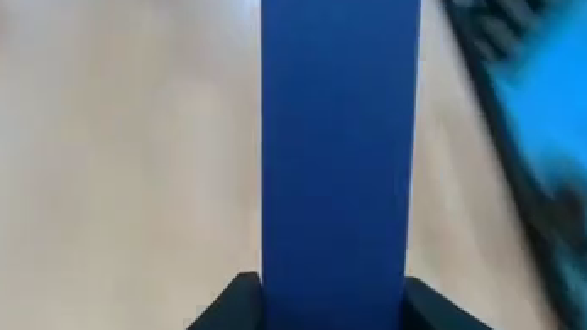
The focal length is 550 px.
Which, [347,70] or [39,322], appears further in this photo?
[39,322]

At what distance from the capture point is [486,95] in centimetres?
59.6

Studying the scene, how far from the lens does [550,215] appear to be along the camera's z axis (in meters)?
0.501

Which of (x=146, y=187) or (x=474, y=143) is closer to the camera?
(x=146, y=187)

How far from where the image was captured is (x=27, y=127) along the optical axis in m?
0.399

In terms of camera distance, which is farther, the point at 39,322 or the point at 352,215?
the point at 39,322

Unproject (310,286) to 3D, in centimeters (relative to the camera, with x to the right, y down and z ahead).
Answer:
(0.3, 2.1, 9.4)

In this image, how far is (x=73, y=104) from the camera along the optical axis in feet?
1.391

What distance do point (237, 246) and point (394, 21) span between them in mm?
310

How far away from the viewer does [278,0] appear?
9.1 centimetres

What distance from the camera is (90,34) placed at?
1.562ft

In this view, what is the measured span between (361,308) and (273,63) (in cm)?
4.5

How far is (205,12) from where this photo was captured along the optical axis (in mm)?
535

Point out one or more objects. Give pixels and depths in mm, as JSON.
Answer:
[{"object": "purple block", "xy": [332, 178], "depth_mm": 93}]

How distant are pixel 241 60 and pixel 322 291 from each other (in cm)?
43.1

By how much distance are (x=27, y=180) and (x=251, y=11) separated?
0.931 ft

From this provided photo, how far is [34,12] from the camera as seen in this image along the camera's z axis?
0.476 metres

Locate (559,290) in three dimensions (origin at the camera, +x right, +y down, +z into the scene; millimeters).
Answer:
(216, 102, 442)
